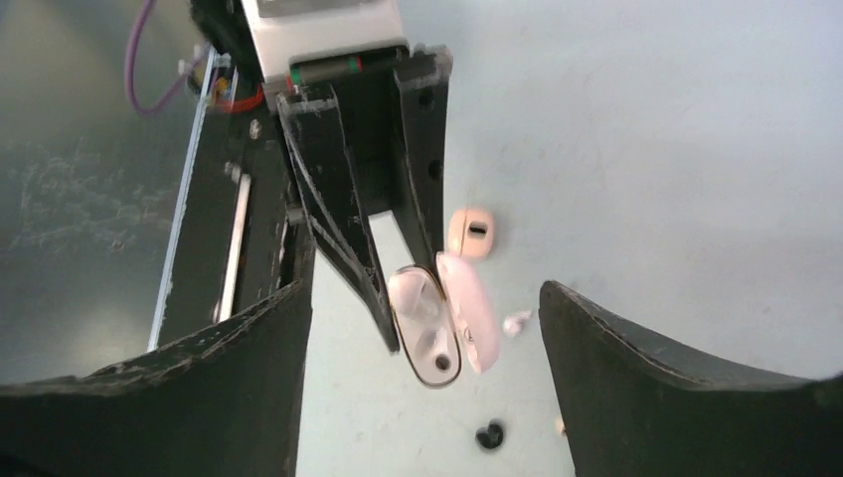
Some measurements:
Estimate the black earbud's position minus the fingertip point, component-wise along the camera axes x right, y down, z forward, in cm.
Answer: (6.0, 16.0, 23.7)
